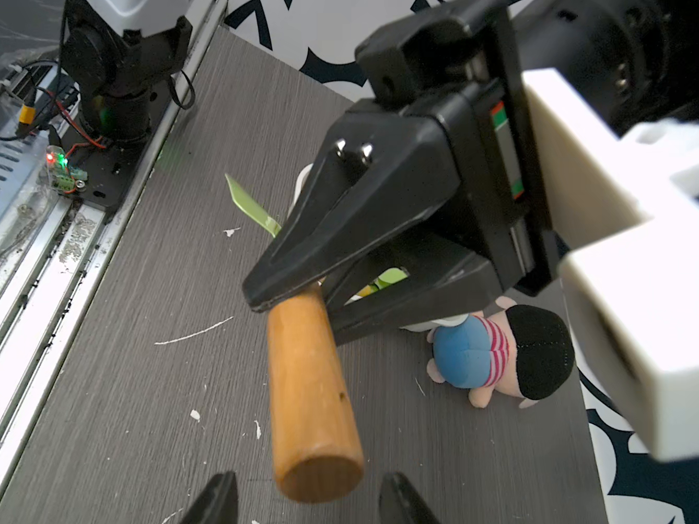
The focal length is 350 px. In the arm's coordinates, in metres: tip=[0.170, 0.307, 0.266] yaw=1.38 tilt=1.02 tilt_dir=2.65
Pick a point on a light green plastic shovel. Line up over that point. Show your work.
Light green plastic shovel: pixel (310, 385)
Spot straight below the gripper: (319, 489)
Gap right in the image ≈ -0.007 m
Gap up in the image ≈ 0.023 m
Image right, in the arm's axes = (cos(yaw), sin(yaw)) = (cos(1.38), sin(1.38)) = (0.190, 0.982)
Image up, in the arm's axes = (-sin(yaw), cos(yaw)) = (-0.982, 0.190)
Move = gap right * image right + gap up * image up = -0.007 * (0.190, 0.982) + 0.023 * (-0.982, 0.190) = (-0.024, -0.003) m
Target = tip + move = (0.170, 0.307) + (-0.024, -0.003) = (0.146, 0.304) m
Distance to move = sqrt((-0.024)^2 + (-0.003)^2) = 0.024 m
Lined up before the move (within 0.02 m)? 0.024 >= 0.02, so no
